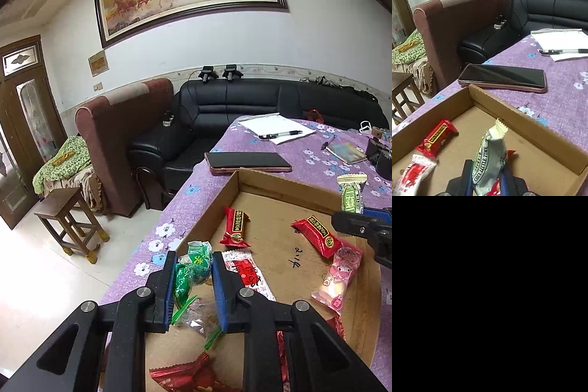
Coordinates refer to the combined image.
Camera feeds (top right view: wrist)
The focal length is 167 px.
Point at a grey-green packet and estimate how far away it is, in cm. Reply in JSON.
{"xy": [489, 161], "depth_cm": 9.2}
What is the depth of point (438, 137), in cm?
21.3
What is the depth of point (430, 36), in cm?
102.6
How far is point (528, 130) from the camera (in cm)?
19.5
